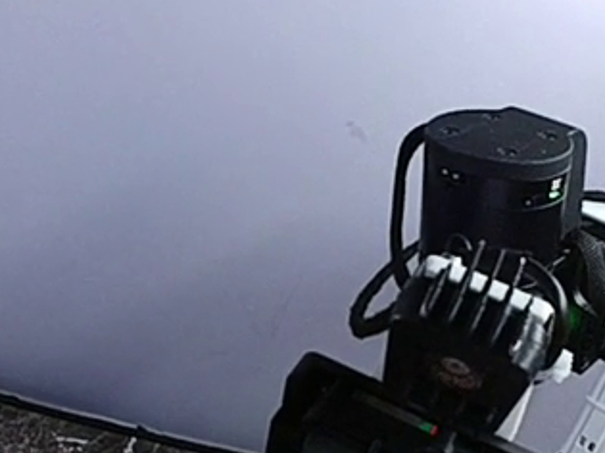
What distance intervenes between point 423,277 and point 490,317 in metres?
0.018

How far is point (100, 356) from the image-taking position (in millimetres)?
801

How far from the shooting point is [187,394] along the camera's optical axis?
804mm

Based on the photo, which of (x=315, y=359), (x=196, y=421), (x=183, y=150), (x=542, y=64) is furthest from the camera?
(x=196, y=421)

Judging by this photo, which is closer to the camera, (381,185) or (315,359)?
(315,359)

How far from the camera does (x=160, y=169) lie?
720mm

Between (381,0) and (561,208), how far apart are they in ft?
1.521

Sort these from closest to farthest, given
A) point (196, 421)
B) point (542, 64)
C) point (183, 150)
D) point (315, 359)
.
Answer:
point (315, 359), point (542, 64), point (183, 150), point (196, 421)

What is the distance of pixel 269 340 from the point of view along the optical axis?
768mm

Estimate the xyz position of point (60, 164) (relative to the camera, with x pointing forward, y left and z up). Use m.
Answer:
(0.730, 0.278, 0.077)

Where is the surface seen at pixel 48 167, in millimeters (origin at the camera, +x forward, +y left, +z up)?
(733, 294, 74)

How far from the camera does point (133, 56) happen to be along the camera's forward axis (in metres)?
0.684

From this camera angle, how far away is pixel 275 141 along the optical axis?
2.289 ft

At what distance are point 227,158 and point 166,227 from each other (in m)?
0.109

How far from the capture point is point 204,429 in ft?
2.680

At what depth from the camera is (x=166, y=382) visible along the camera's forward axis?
80.3 cm

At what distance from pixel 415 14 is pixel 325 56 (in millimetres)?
102

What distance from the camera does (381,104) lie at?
67.4 centimetres

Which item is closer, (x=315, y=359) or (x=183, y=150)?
(x=315, y=359)

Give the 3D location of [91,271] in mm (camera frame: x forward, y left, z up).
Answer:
(767, 254, -51)

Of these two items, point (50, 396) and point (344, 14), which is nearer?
point (344, 14)

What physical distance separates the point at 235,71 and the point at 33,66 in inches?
9.27

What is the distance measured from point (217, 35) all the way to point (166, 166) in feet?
0.508
